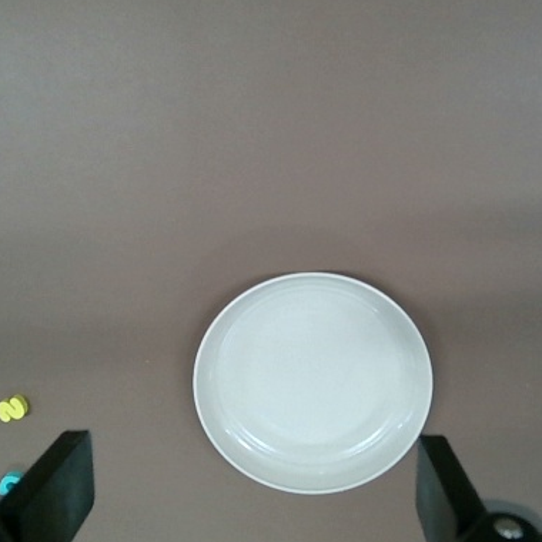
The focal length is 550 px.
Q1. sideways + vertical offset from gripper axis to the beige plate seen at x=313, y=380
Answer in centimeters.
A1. The in-plane displacement from the gripper axis to the beige plate seen at x=313, y=380 amounts to 2.9 cm to the right and 9.2 cm down.

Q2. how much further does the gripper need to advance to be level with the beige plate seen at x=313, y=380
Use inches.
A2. Roughly 12.0 in ahead of the tips.

